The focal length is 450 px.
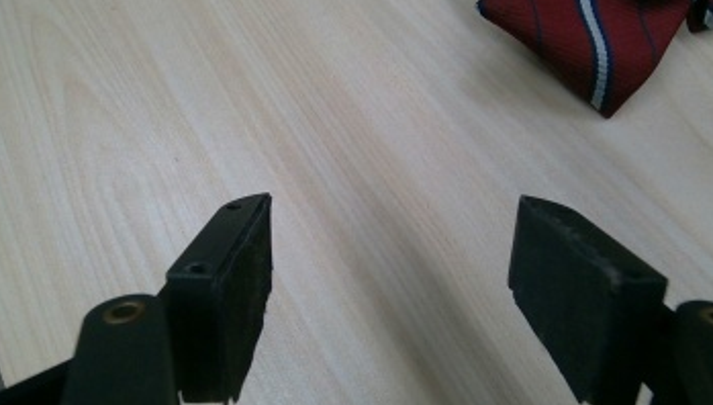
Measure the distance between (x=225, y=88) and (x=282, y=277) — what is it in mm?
79

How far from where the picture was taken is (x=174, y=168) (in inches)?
6.74

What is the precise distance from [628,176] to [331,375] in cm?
11.8

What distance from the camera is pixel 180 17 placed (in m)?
0.187

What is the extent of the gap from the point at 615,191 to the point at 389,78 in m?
0.088

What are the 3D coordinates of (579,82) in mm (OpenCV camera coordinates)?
(73, -39, 146)

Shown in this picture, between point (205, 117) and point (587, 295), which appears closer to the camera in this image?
point (587, 295)

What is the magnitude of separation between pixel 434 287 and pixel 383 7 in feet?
0.362

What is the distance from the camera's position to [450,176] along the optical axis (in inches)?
6.17

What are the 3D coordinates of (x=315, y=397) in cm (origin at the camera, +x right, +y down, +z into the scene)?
(-1.3, 6.4, 14.6)

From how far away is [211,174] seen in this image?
0.168 m

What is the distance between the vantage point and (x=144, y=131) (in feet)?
0.579

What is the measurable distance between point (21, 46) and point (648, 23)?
0.252 metres

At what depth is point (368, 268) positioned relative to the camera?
0.503 feet

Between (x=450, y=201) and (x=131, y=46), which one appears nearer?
(x=450, y=201)

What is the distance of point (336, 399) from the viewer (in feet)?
0.476

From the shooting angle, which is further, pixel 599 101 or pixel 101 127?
pixel 101 127

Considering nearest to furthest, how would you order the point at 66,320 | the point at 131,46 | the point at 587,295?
the point at 587,295 < the point at 66,320 < the point at 131,46

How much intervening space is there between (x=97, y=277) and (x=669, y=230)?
200 mm

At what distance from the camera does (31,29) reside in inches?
7.73

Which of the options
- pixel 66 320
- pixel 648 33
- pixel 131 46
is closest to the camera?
pixel 648 33

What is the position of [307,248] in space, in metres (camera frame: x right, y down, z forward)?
(-0.017, 0.016, 0.158)

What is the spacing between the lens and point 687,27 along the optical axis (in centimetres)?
15.7
